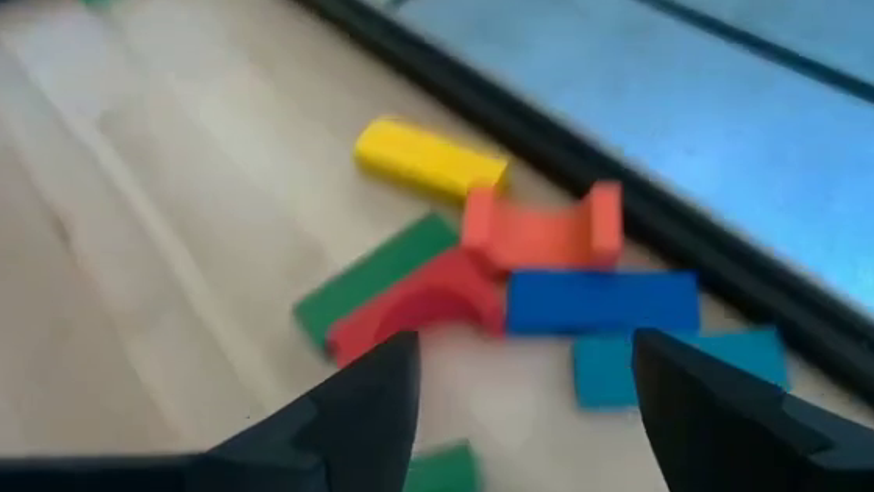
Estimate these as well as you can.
> What two moves in the plane at right angles to the fingers would put the TCP in line with the yellow bar at (429, 158)?
A: left: 0.033 meters and up: 0.025 meters B: right: 0.033 meters and down: 0.025 meters C: left: 0.033 meters and down: 0.025 meters D: right: 0.033 meters and up: 0.025 meters
A
> Determine how far the end effector tips are from the orange arch.
A: 0.031 meters B: 0.016 meters C: 0.114 meters D: 0.059 meters
C
> In this image, how far are the gripper's fingertips from the blue bar at (601, 299)?
A: 0.097 meters B: 0.452 meters C: 0.209 meters
A
> What is the projected distance from the fingertips to the yellow bar at (429, 158) along the approach direction?
A: 0.239 meters B: 0.149 meters
B
